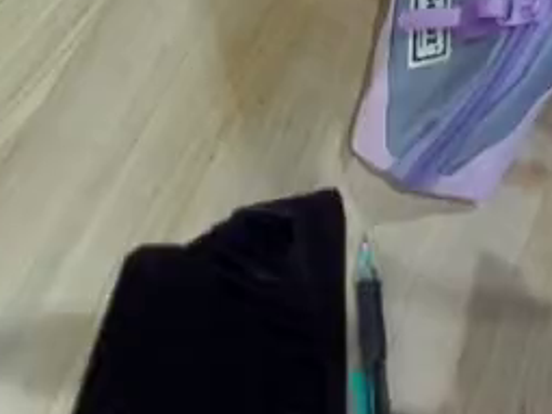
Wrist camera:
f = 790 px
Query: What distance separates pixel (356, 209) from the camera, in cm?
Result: approx. 36.1 centimeters
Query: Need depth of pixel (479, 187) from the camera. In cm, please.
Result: approx. 35.8 centimeters
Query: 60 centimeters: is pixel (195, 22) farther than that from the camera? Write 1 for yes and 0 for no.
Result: 0
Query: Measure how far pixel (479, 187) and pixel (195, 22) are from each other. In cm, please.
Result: approx. 15.6 centimeters
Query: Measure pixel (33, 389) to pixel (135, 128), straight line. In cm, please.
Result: approx. 11.7 centimeters
